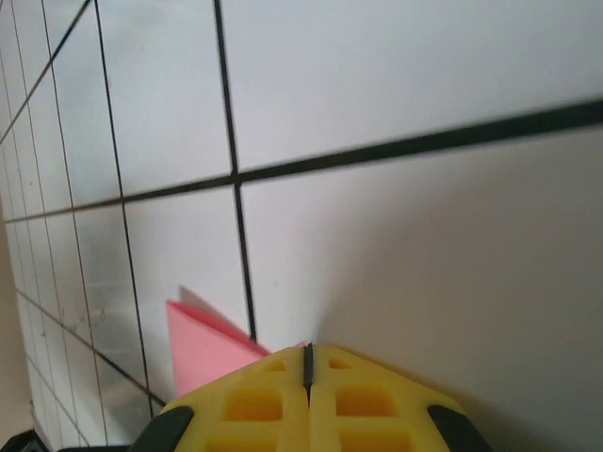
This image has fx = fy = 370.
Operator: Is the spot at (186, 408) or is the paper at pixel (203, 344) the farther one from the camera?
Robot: I think the paper at pixel (203, 344).
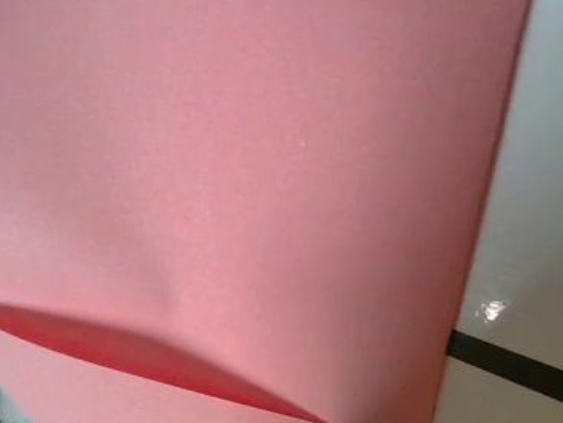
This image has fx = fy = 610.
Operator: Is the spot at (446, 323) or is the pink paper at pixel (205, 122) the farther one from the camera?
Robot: I think the pink paper at pixel (205, 122).
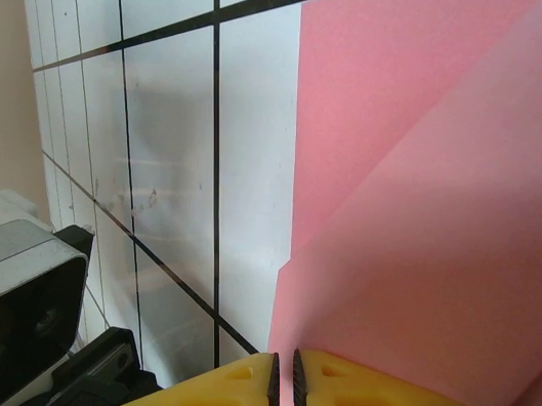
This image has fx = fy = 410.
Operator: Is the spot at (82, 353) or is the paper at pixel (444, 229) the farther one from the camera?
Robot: I think the spot at (82, 353).
